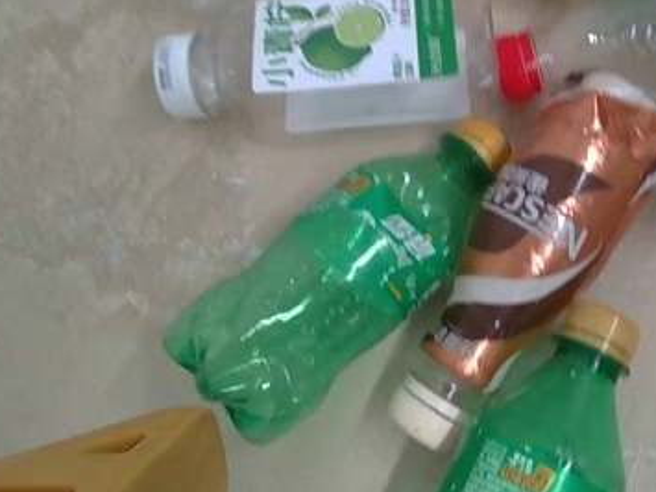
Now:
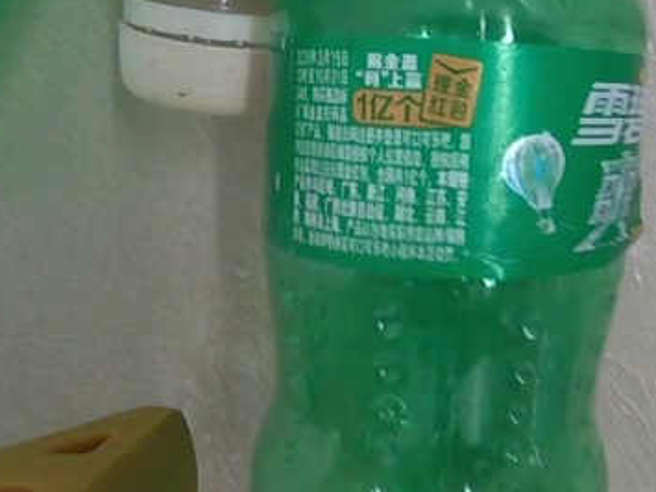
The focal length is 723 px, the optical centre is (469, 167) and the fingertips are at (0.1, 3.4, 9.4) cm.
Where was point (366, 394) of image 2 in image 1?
out of view
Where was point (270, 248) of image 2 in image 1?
out of view
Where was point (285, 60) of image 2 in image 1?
[476, 437]
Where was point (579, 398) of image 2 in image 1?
out of view
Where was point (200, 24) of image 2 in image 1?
[436, 402]
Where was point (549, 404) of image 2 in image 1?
out of view
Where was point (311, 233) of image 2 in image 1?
out of view
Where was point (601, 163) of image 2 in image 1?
out of view
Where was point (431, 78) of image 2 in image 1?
[535, 472]
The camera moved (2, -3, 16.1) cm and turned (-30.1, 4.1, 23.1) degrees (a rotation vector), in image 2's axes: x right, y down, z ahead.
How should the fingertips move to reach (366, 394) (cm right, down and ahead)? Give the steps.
In image 1: out of view, so can't triangulate
Depth ≈ 10.2 cm
Right of the camera = (x − centre x) × depth / focal length = (366 − 469) × 10.2 / 723 = -1.5 cm
Down from the camera = (y − centre y) × depth / focal length = (394 − 167) × 10.2 / 723 = 3.2 cm
Offset = (right, down, depth) − fingertips = (-1.5, 3.2, 10.2) − (0.1, 3.4, 9.4) = (-1.6, -0.2, 0.8) cm
Between the fingers? maybe
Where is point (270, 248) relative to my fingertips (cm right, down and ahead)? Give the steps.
In image 1: out of view, so can't triangulate
Depth ≈ 10.9 cm
Right of the camera = (x − centre x) × depth / focal length = (270 − 469) × 10.9 / 723 = -3.0 cm
Down from the camera = (y − centre y) × depth / focal length = (248 − 167) × 10.9 / 723 = 1.2 cm
Offset = (right, down, depth) − fingertips = (-3.0, 1.2, 10.9) − (0.1, 3.4, 9.4) = (-3.1, -2.2, 1.5) cm
Between the fingers? no
